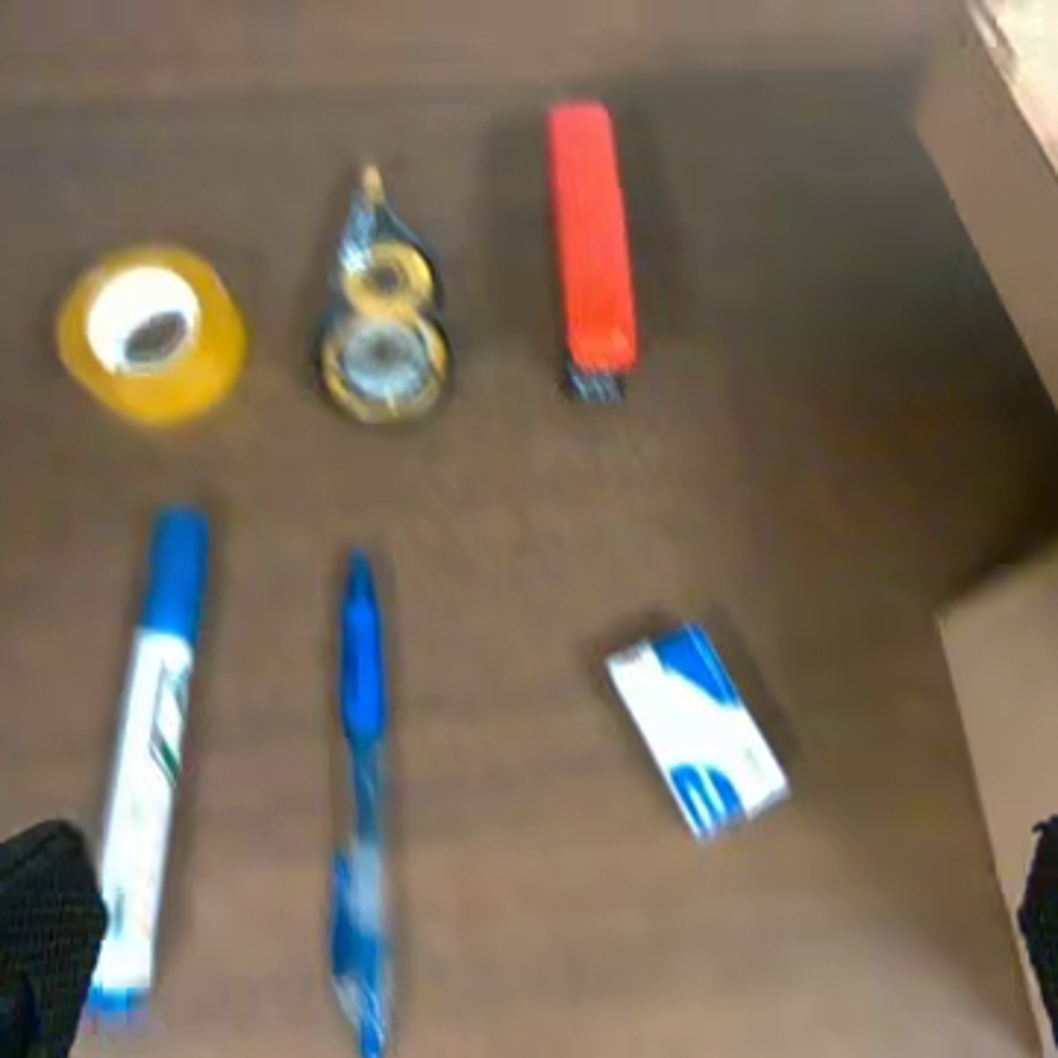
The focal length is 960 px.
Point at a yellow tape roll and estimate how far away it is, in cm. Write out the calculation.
Position in the image: (151, 333)
Endpoints: (90, 271), (219, 399)
Size in the image = √((219 − 90)² + (399 − 271)²) = 182 px
Physical size ≈ 5.7 cm
Depth = focal length × physical size ÷ size in the image = 960 × 5.7 ÷ 182 = 30.1 cm
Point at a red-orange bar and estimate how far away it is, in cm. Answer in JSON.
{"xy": [589, 201], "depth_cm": 31.0}
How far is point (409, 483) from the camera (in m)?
0.315
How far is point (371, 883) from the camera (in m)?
0.270
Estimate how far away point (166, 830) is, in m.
0.269
